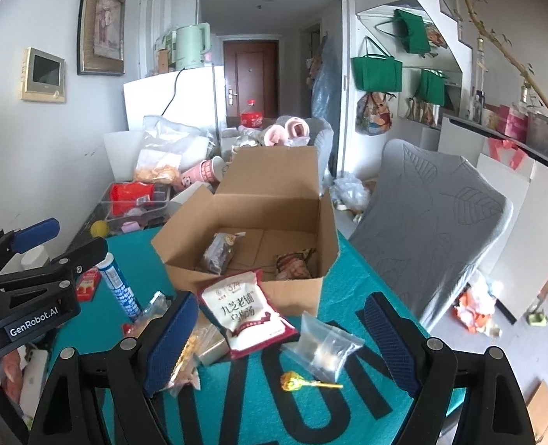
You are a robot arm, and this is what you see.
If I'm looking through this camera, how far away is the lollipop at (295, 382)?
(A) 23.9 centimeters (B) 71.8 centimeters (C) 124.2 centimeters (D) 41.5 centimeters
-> A
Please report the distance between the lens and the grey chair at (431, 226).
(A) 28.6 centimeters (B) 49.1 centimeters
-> B
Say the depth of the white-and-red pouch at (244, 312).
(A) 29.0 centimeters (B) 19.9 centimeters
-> A
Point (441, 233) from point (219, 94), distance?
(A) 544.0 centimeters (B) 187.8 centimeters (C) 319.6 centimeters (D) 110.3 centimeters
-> D
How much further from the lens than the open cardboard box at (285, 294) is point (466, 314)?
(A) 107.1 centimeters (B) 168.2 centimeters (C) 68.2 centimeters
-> C
